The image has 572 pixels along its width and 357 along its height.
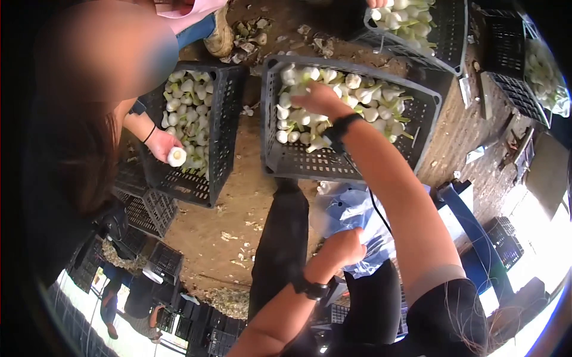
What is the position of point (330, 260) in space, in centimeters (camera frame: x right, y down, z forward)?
(5.3, 14.6, 31.9)

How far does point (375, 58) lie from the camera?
467mm

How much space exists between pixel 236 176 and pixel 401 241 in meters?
0.697

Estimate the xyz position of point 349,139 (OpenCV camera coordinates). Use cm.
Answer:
(8.6, -7.7, 32.0)

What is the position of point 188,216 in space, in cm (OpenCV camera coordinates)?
(-67.9, 20.2, 92.7)

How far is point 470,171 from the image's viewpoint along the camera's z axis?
23.61 inches

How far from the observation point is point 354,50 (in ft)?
1.495

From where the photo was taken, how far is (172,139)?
0.414 metres

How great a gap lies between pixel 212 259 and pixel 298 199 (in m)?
1.044

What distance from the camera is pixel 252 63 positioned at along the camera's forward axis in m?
0.477

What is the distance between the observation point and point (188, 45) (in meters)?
0.407

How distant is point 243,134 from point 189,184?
0.274 metres

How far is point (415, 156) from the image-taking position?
46.0 cm

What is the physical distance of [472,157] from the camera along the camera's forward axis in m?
0.554

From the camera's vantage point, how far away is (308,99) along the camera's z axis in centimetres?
36.4

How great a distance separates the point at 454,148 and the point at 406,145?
0.279 meters
